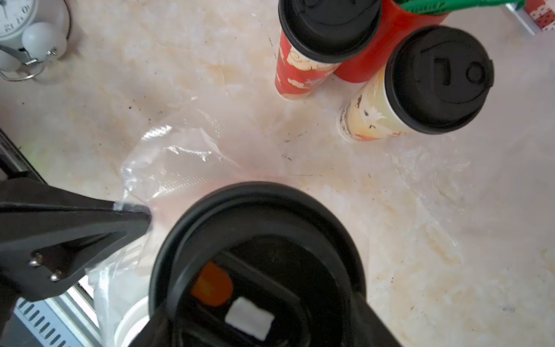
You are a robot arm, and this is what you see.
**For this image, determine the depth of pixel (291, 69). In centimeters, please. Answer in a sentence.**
From the viewpoint of this photo, pixel (291, 69) is 27.1 cm away.

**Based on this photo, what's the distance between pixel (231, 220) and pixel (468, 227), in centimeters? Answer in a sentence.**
The real-world distance between pixel (231, 220) and pixel (468, 227) is approximately 46.1 cm.

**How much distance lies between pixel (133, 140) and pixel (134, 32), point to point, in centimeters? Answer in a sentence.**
Going straight from pixel (133, 140) to pixel (134, 32) covers 15.2 cm.

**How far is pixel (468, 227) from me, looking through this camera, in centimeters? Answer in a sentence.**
Pixel (468, 227) sits 42.2 cm from the camera.

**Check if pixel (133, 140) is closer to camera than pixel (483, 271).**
yep

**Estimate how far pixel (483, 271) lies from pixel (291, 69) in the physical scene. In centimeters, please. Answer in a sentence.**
The direct distance between pixel (291, 69) and pixel (483, 271) works out to 42.0 cm.

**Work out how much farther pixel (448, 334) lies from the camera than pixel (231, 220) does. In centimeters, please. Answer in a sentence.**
The distance from the camera to pixel (448, 334) exceeds that to pixel (231, 220) by 32.1 cm.

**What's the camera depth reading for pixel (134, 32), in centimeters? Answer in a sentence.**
The depth of pixel (134, 32) is 35.3 cm.

